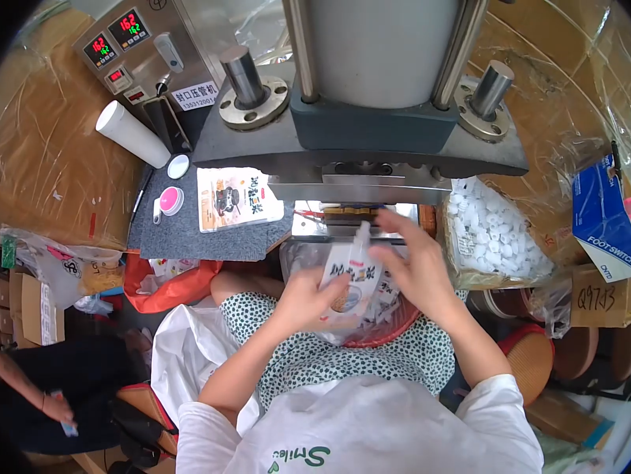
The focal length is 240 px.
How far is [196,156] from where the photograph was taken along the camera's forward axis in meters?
0.151

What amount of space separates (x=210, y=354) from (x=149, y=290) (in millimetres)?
320

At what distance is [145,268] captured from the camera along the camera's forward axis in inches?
24.73

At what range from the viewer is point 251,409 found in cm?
46.3

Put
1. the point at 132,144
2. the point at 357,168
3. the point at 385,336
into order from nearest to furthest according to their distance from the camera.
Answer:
the point at 357,168 < the point at 132,144 < the point at 385,336

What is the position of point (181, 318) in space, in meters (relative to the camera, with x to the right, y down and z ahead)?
(-0.321, 0.191, 0.492)

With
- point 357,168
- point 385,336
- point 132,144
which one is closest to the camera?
point 357,168

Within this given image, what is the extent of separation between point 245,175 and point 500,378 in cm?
53.2

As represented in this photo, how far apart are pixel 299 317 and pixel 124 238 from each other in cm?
44.6

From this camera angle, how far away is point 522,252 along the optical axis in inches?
11.15

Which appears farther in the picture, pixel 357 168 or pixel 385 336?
pixel 385 336

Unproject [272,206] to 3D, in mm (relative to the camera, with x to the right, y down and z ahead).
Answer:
(-75, -53, 414)

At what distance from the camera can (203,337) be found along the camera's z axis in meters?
0.478

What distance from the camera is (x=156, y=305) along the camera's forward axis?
568mm

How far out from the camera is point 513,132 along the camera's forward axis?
12.9 cm

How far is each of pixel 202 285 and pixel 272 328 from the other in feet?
1.275

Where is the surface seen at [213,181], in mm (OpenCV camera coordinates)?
(-196, -106, 426)

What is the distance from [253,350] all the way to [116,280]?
486 millimetres

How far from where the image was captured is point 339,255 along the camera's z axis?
0.317 metres

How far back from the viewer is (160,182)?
1.504 feet

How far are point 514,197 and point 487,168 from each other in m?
0.187
